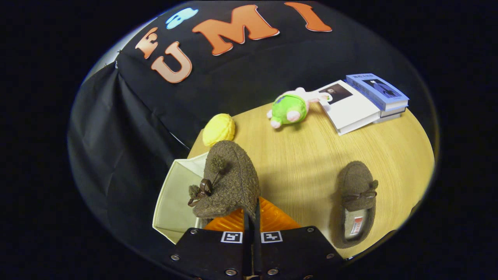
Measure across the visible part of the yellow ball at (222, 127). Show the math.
True span ≈ 15.3 cm
Edge pixels: (201, 134), (235, 124)
Span in pixels = √((235 − 201)² + (134 − 124)²) = 35 px
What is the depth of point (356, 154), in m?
0.249
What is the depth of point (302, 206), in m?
0.245
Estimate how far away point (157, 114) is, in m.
0.786
